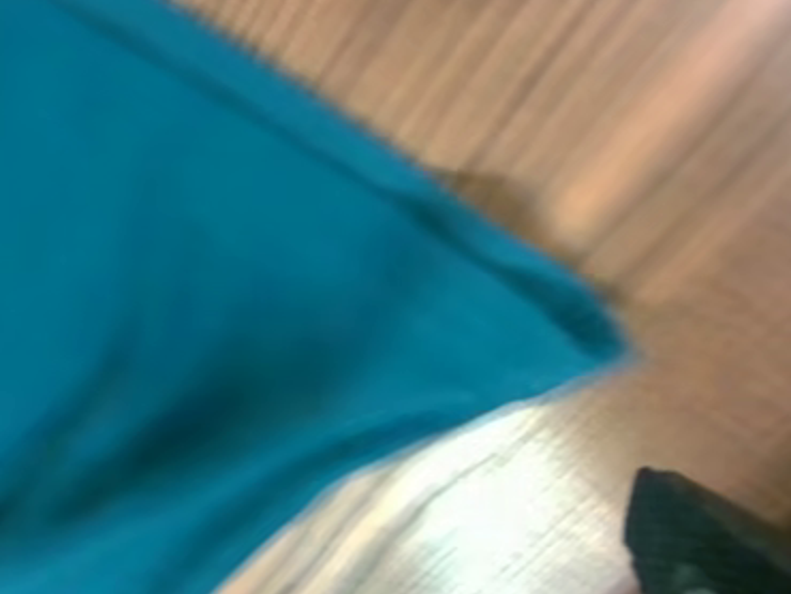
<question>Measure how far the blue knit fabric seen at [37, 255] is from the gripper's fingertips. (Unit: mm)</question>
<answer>About 145 mm.</answer>
